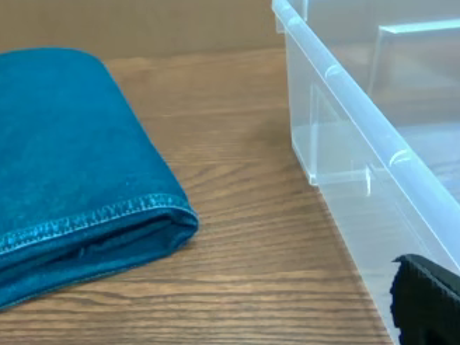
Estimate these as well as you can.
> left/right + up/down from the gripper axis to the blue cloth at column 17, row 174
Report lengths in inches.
4.3 inches left, 4.3 inches down
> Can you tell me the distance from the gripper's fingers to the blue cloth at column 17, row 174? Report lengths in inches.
9.8 inches
